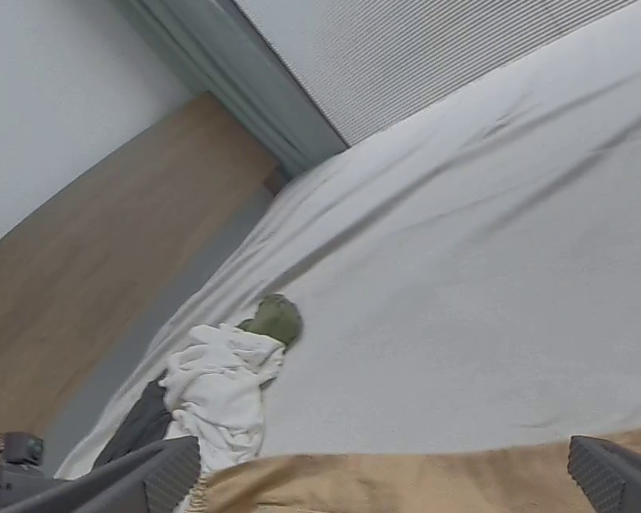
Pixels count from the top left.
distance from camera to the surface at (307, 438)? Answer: approx. 387 mm
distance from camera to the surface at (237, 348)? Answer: approx. 556 mm
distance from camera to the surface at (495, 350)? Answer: approx. 298 mm
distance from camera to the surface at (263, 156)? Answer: approx. 1504 mm
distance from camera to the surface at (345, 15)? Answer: approx. 1158 mm
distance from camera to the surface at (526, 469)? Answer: approx. 195 mm
